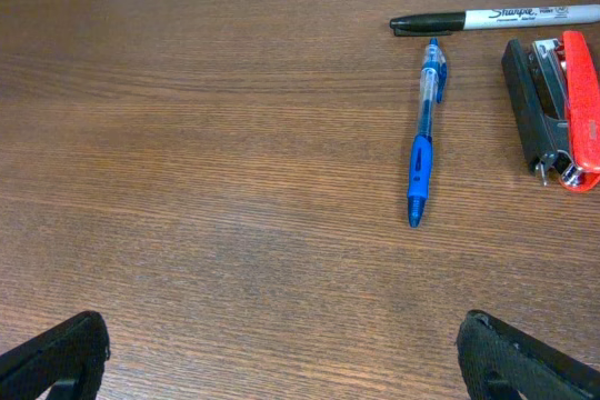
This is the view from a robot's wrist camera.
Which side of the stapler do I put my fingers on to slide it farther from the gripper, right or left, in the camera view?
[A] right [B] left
B
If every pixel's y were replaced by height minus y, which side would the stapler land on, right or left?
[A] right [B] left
A
